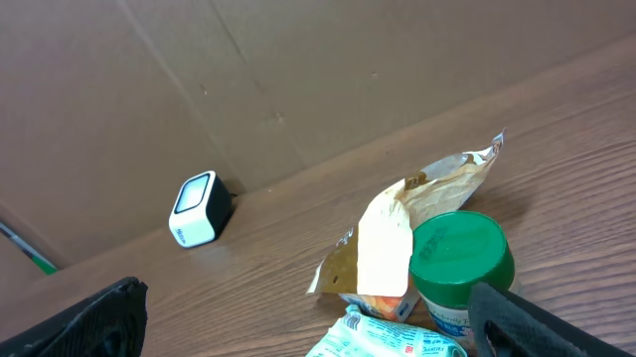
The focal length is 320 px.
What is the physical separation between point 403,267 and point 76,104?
2.428 feet

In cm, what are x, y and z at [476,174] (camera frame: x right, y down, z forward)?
(14.2, -0.3, 28.3)

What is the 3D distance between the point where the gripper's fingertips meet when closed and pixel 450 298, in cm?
13.5

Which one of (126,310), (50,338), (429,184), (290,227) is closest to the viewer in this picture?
(50,338)

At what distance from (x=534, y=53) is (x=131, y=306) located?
0.637 metres

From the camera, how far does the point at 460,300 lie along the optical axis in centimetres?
19.2

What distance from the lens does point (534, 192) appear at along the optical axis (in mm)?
326

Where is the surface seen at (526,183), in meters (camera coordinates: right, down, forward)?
(0.225, 0.007, 0.341)

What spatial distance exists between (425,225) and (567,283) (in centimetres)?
11.7

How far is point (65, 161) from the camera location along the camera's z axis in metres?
0.737

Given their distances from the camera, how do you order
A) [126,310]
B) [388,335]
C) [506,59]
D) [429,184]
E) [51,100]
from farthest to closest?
[51,100], [506,59], [429,184], [388,335], [126,310]

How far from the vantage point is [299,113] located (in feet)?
2.013

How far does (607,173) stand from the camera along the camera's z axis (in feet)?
0.996

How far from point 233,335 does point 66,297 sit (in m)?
0.555

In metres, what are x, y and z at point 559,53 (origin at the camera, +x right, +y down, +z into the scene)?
(0.394, -0.200, 0.513)

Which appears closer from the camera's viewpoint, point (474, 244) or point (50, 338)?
point (50, 338)

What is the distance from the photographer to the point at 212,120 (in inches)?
25.20

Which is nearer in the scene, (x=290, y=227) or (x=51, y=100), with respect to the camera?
(x=290, y=227)

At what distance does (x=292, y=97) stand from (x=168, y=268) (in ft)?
1.253

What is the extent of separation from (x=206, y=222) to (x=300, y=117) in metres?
0.259

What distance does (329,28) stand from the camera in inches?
21.06

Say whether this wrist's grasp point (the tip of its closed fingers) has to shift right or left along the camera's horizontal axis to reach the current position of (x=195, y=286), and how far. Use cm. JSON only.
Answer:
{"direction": "left", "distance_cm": 18.0}

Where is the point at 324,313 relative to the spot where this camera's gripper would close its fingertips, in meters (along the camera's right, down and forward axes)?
(0.009, 0.103, 0.230)

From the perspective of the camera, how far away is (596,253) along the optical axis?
9.74 inches

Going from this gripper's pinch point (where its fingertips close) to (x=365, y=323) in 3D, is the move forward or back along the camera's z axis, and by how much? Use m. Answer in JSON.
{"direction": "forward", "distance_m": 0.162}

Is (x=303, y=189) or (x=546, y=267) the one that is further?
(x=303, y=189)

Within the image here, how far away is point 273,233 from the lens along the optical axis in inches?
19.81
